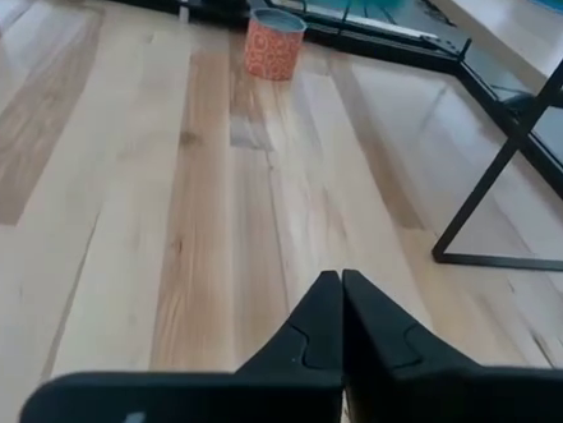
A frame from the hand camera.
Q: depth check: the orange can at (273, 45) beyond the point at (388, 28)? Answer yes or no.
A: no
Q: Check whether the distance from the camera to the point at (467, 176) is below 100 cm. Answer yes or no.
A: yes
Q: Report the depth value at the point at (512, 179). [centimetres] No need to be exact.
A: 44 cm
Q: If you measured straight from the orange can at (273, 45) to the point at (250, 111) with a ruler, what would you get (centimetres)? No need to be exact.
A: 9 cm
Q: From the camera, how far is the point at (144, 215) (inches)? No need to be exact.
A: 11 in
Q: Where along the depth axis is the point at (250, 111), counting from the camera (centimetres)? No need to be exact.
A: 42 cm
